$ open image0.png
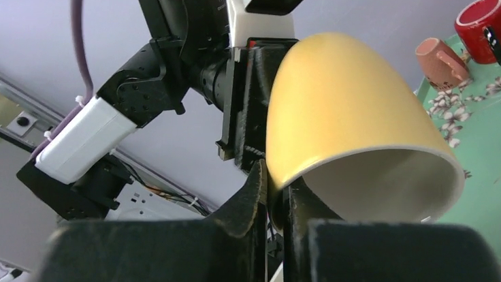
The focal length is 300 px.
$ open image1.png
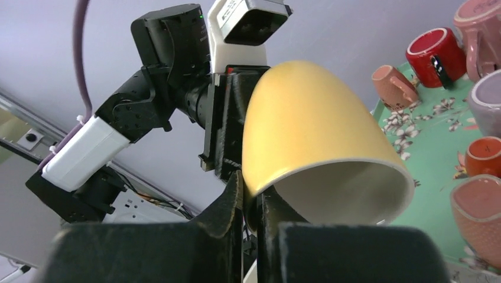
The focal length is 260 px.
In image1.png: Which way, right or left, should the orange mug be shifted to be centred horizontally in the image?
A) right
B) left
B) left
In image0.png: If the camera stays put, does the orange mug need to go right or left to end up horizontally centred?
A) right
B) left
B) left
